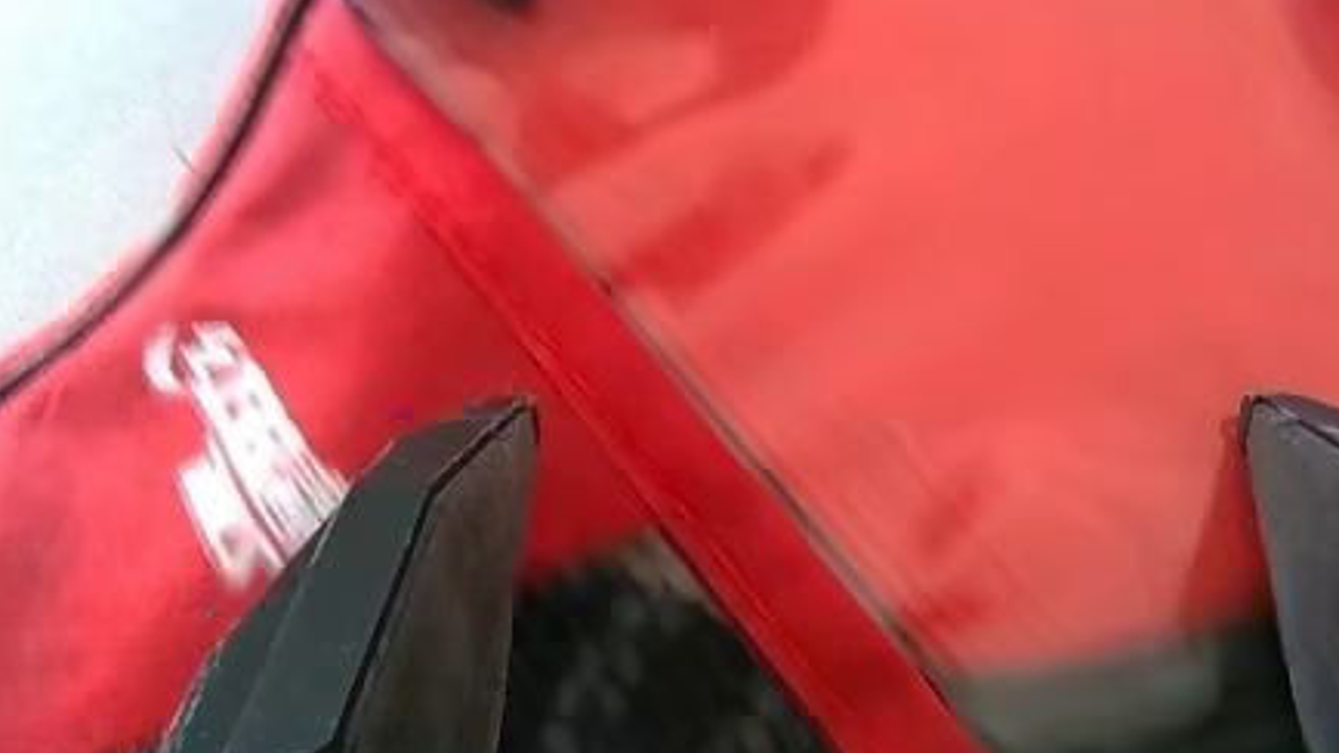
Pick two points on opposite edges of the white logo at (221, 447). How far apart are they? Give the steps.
Real size: about 1.4 cm
Edges: (177, 480), (282, 404)
Apparent size = sqrt((282 - 177)^2 + (480 - 404)^2) = 130 px
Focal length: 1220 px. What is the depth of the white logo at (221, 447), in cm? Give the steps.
Depth = focal length * real size / apparent size = 1220 * 1.4 / 130 = 13.1 cm
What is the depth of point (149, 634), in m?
0.128
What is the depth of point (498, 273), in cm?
14.3
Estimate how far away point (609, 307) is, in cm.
14.1
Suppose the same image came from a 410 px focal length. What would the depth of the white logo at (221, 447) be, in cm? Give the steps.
Depth = focal length * real size / apparent size = 410 * 1.4 / 130 = 4.4 cm
